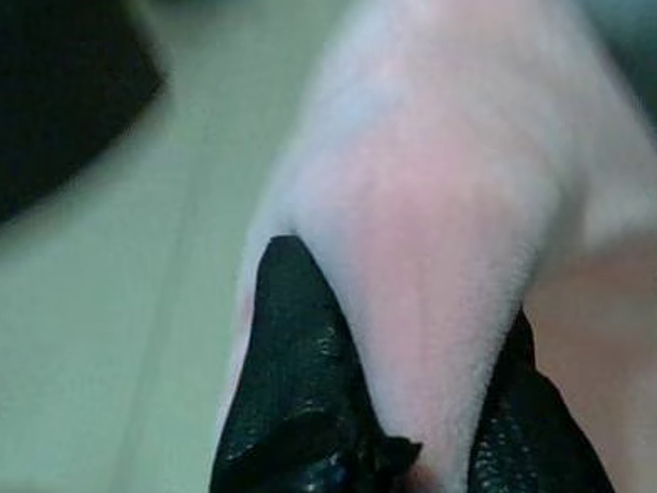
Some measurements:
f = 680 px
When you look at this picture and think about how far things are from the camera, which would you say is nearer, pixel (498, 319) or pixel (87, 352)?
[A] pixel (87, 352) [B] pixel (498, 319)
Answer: B
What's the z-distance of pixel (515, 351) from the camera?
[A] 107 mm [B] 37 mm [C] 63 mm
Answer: C
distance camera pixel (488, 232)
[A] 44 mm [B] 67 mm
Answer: B
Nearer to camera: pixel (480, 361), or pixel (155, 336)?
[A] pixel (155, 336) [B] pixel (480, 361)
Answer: B
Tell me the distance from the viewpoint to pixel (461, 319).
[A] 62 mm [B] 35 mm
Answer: A
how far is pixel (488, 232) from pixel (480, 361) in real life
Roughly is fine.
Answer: 13 mm
